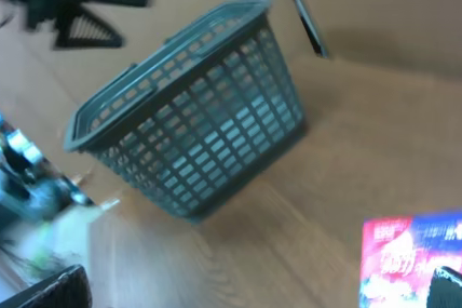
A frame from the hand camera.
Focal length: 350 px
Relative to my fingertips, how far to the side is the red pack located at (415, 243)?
0.176 meters to the right
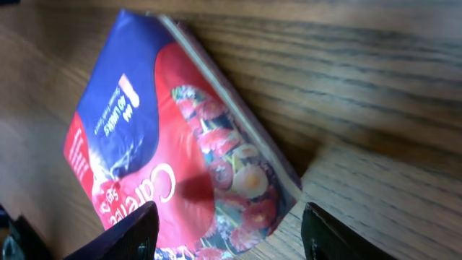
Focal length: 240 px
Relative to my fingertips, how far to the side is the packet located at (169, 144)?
0.026 meters to the left
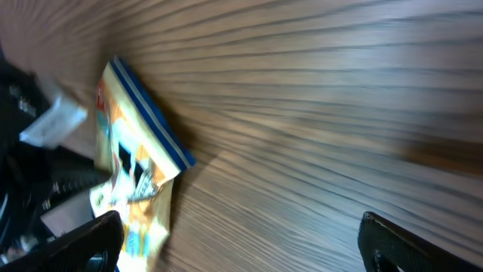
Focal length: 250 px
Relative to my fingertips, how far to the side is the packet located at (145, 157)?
0.076 meters to the left
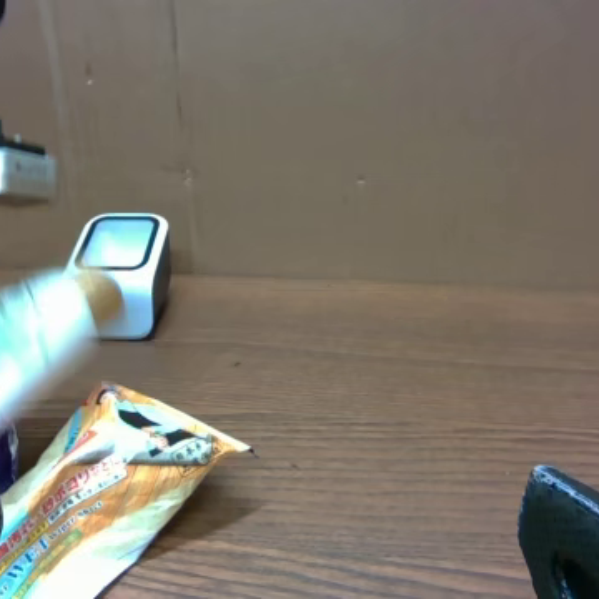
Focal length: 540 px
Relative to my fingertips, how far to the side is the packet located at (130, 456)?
0.070 meters to the left
